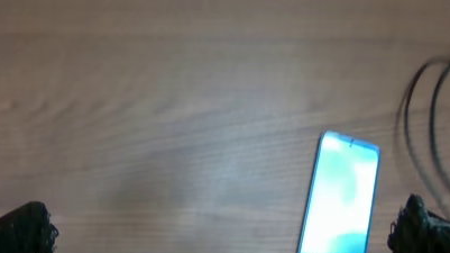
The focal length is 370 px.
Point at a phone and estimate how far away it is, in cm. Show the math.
Location: (342, 191)
Opposite edges: (307, 202), (370, 214)
Size in pixels = sqrt((370 - 307)^2 + (214 - 202)^2) = 64 px
Actual size: about 7.6 cm
Distance = focal length * actual size / size in pixels = 370 * 7.6 / 64 = 43.9 cm
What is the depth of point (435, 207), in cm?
44.2
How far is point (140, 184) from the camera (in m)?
0.41
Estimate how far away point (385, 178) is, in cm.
44.4
